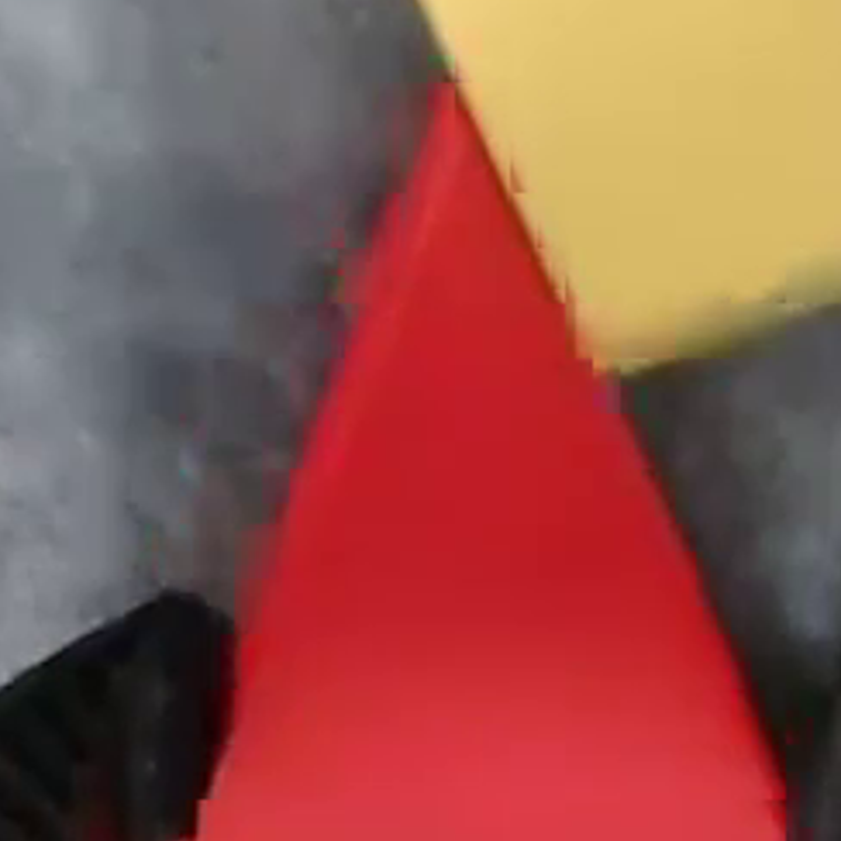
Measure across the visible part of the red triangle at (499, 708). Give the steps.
Physical span ≈ 4.3 cm
Edge pixels: (248, 616), (778, 811)
Apparent span = √((778 - 248)² + (811 - 616)²) = 565 px
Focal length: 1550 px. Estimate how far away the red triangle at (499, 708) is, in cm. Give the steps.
Depth = focal length × physical span / apparent span = 1550 × 4.3 / 565 = 11.8 cm
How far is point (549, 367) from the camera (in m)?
0.101
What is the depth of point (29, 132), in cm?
10.3
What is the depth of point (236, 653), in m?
0.116
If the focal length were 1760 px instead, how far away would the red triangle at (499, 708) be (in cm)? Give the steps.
Depth = focal length × physical span / apparent span = 1760 × 4.3 / 565 = 13.4 cm
